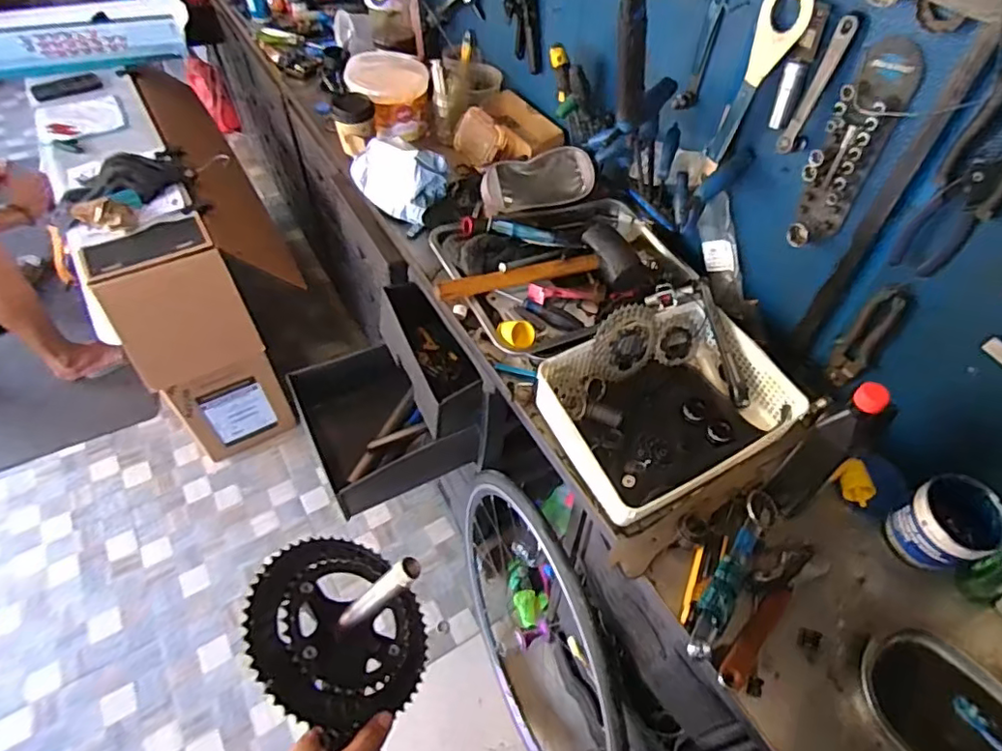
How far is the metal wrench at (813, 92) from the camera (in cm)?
70.4
